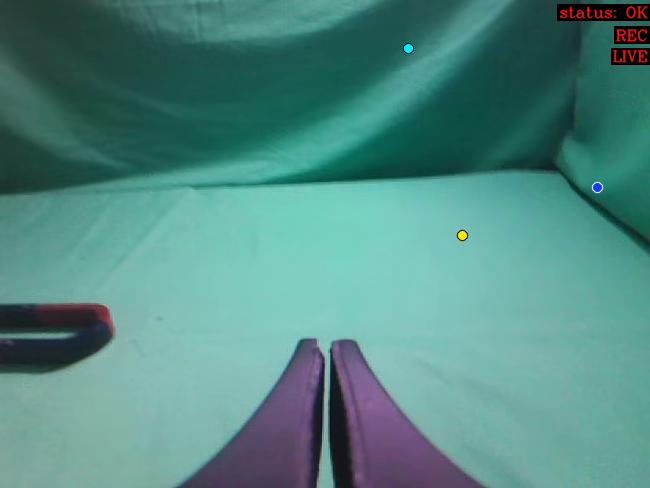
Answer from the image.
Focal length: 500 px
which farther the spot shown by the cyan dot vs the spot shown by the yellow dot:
the spot shown by the cyan dot
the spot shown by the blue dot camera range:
59.1 centimetres
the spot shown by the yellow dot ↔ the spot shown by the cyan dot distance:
29.5 centimetres
